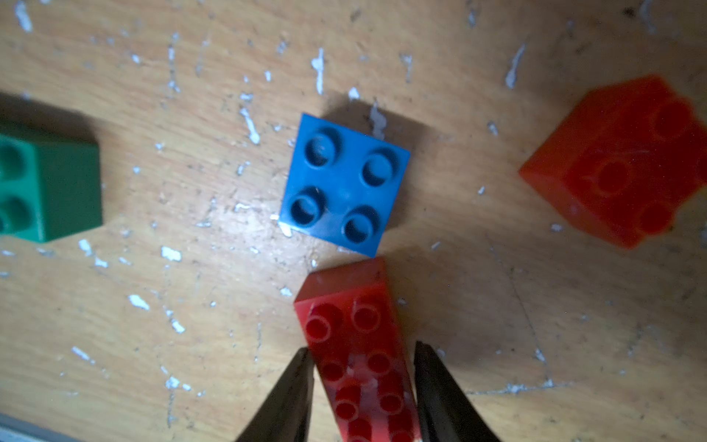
**Question:** the dark-blue square at (344, 183), width
(a) 0.7 centimetres
(b) 6.9 centimetres
(c) 3.2 centimetres
(d) 1.5 centimetres
**Answer:** (c) 3.2 centimetres

**Question:** Estimate depth: the dark-blue square at (344, 183).
(a) 4.1 centimetres
(b) 7.3 centimetres
(c) 1.3 centimetres
(d) 2.3 centimetres
**Answer:** (b) 7.3 centimetres

**Question:** Find the distance between the red square at (620, 161) and the camera.
(a) 13.5 centimetres
(b) 63.4 centimetres
(c) 29.3 centimetres
(d) 6.2 centimetres
**Answer:** (d) 6.2 centimetres

